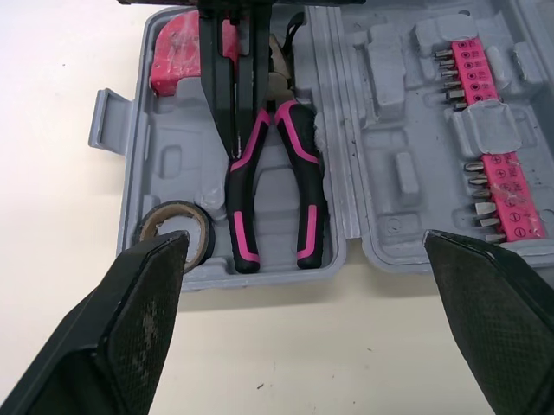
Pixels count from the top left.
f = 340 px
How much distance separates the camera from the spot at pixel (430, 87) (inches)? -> 7.9 in
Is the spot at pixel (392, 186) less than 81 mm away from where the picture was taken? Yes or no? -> no
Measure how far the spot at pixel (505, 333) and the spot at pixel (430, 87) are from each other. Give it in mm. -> 171 mm
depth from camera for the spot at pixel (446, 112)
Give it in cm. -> 19.4 cm
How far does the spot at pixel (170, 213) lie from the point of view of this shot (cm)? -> 19.5 cm
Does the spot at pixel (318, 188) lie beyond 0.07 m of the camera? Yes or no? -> yes
